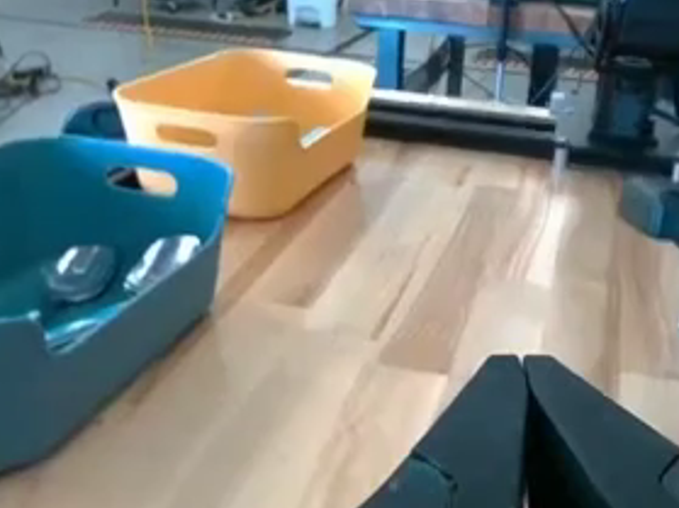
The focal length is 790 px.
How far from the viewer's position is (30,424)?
334 millimetres

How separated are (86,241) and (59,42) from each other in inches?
180.56

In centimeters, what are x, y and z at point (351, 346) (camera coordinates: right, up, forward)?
(0.8, -5.0, 42.9)

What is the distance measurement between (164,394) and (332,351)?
0.09m

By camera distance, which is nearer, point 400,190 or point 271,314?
point 271,314

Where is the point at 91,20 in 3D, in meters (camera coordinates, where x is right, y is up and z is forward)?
(-1.505, 1.441, 5.123)

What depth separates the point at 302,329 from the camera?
1.461 ft

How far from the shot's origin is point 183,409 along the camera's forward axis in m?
0.38

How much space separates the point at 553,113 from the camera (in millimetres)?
797

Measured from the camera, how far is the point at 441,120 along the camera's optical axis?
77.2 cm

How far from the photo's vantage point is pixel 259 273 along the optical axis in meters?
0.51

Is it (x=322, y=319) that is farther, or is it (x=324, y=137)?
(x=324, y=137)

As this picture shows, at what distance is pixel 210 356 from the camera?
0.42m

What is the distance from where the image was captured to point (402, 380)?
1.312 ft

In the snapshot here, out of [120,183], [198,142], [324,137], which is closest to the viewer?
[120,183]

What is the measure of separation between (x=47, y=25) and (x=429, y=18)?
3.84 metres

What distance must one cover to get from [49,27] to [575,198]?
4.88 m

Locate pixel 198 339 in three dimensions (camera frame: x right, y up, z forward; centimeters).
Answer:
(-7.4, -4.6, 43.8)

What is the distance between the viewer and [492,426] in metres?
0.08

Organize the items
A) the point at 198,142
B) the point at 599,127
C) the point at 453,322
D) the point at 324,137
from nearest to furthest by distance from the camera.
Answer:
the point at 453,322 → the point at 198,142 → the point at 324,137 → the point at 599,127

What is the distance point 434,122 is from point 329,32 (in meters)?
4.40

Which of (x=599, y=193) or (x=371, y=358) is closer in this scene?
(x=371, y=358)

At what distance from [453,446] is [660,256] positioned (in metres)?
0.51
